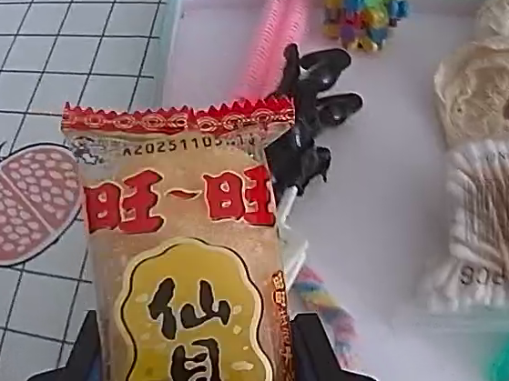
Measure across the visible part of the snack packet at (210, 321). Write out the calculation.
Actual size ~ 3.7 cm
Edges: (100, 327), (286, 318)
Apparent size = sqrt((286 - 100)**2 + (327 - 318)**2) = 186 px
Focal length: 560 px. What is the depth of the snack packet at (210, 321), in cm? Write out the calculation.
Distance from the camera = focal length * actual size / apparent size = 560 * 3.7 / 186 = 11.1 cm
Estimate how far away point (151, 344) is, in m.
0.10
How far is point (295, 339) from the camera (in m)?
0.11
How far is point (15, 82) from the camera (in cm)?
31.5
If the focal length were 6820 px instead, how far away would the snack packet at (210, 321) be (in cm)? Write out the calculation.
Distance from the camera = focal length * actual size / apparent size = 6820 * 3.7 / 186 = 135.7 cm
